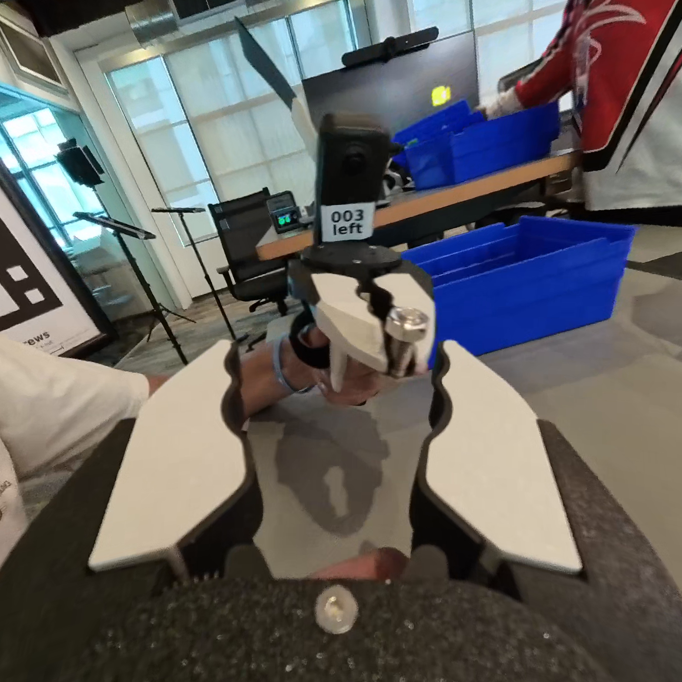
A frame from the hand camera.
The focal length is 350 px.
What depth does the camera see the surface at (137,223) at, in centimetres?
447.4 cm

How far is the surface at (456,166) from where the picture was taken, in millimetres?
809 mm

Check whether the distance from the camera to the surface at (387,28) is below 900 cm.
yes

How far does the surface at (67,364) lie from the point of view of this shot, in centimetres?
39.6 cm

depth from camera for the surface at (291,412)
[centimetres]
41.9 cm

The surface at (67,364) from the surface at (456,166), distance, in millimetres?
811 mm

